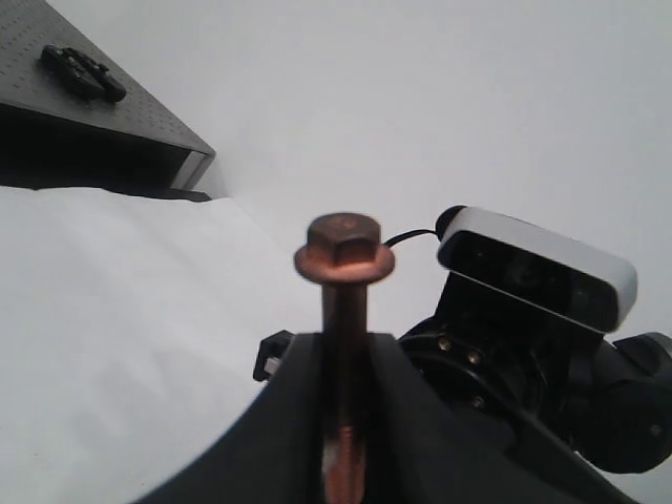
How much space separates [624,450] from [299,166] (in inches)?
24.13

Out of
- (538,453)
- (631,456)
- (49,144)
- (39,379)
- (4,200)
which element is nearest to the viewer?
(538,453)

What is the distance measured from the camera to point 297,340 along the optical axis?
0.359ft

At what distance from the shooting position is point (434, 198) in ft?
2.438

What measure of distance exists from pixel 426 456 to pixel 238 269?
622 millimetres

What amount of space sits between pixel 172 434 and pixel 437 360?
0.254 m

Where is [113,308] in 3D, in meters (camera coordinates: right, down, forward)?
(-0.188, 0.066, 0.440)

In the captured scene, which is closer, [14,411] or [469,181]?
[14,411]

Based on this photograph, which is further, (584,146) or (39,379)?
(584,146)

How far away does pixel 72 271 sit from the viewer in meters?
0.446

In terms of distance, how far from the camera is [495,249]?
0.192 metres

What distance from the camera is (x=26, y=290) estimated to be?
1.278 feet

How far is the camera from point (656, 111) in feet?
2.136

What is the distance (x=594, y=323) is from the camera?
18.5 cm

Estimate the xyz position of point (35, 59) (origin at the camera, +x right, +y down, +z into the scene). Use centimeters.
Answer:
(-36.6, -20.7, 63.5)

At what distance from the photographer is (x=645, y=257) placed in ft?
2.193

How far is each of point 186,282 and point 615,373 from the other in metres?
0.418
